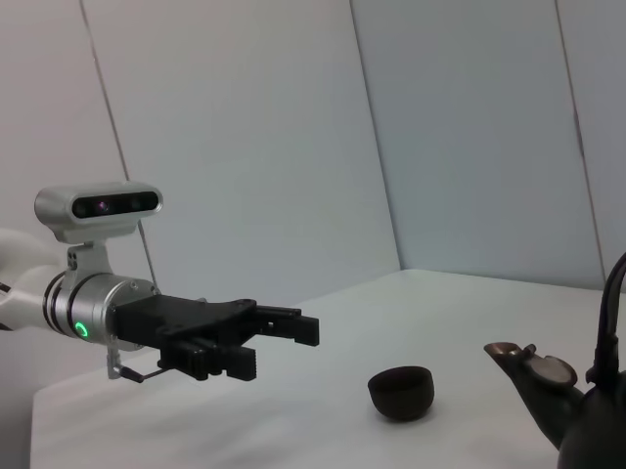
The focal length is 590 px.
What is the distance between the camera and the surface at (307, 86)? Answer: 910 mm
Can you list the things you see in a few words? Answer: Robot arm, camera, grippers, small dark cup, white table, pale wall panels
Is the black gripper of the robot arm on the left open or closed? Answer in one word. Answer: Open
Which is closest to the camera between the teacup near (401, 392) and the point near (533, 375)? Answer: the point near (533, 375)
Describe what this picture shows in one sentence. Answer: A white robot arm with a black gripper and a silver camera reaches over a white table with a small dark cup on it, while part of another dark gripper-like device shows at the right edge.
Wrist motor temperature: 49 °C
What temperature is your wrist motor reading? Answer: 49 °C
